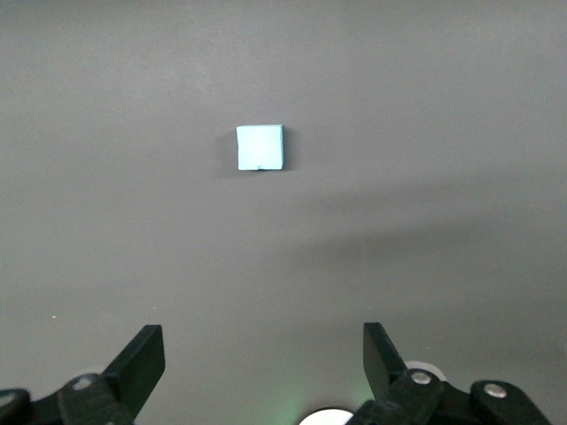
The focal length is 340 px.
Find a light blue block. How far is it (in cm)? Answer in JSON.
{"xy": [260, 142], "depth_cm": 48.2}
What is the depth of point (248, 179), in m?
0.552
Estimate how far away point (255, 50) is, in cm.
50.1
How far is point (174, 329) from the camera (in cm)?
62.5
